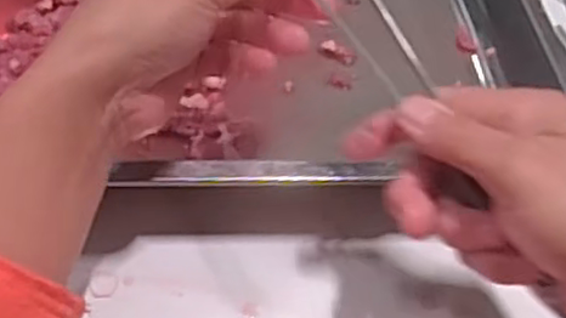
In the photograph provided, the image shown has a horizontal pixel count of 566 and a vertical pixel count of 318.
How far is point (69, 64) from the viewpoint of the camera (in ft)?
0.954

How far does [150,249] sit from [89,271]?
31 millimetres

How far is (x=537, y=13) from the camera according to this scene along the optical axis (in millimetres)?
475

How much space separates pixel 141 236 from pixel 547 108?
0.667 ft

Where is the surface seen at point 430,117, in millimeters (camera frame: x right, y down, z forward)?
(58, -17, 316)

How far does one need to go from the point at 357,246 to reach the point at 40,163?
0.589ft

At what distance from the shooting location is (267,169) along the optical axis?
1.236 ft

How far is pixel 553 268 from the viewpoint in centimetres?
28.4

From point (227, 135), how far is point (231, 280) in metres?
0.084

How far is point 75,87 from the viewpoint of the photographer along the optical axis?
0.290m

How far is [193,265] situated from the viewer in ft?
1.281

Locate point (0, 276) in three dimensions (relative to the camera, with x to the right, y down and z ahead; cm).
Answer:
(-10.0, 4.1, 27.6)

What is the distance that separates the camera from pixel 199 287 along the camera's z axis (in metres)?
0.383

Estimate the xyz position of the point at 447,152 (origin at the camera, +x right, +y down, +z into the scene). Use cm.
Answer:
(6.2, -0.3, 30.3)

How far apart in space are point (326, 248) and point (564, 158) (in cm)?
15.3

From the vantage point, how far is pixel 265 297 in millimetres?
383

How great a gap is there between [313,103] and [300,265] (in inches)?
4.66

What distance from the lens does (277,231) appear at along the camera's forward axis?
0.409m
